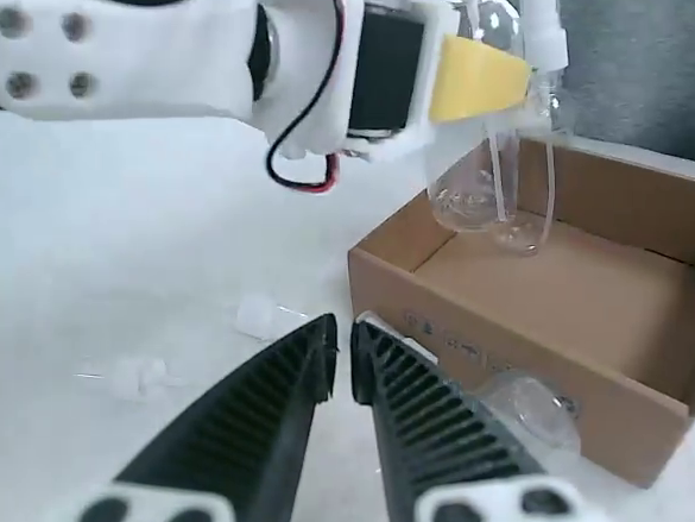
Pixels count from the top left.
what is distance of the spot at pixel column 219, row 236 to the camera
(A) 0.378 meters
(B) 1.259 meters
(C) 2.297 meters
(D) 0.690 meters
A
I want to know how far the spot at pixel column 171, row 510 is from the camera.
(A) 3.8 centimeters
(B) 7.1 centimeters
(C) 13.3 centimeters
B
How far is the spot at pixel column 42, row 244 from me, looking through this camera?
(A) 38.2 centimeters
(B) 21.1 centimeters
A
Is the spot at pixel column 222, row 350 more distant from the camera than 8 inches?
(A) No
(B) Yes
B
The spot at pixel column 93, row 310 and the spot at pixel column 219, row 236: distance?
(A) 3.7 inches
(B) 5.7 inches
A
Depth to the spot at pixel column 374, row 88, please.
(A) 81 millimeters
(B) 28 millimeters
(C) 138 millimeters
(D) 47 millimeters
C
